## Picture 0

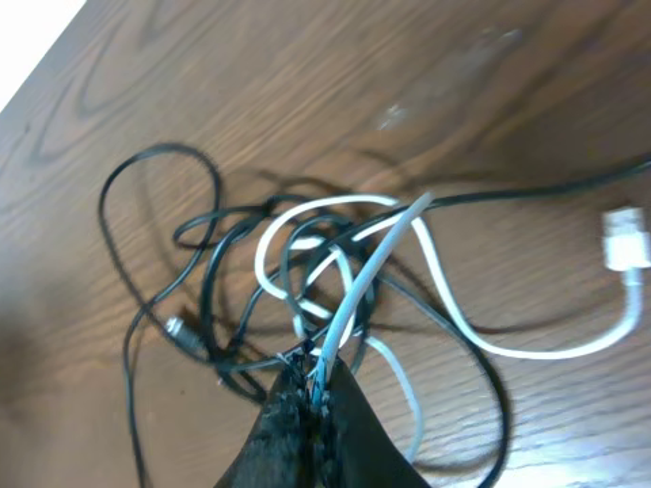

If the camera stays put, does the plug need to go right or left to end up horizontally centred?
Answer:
left
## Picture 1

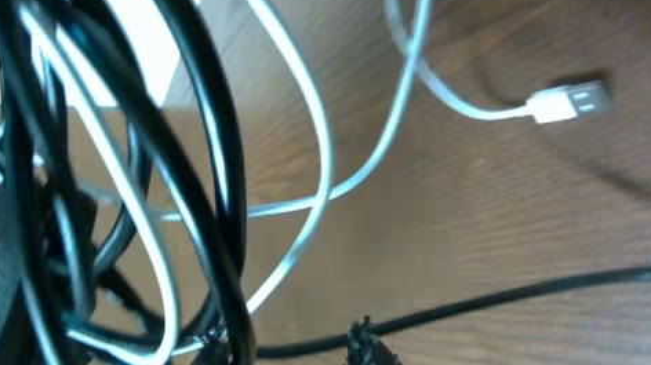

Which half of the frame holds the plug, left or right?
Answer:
right
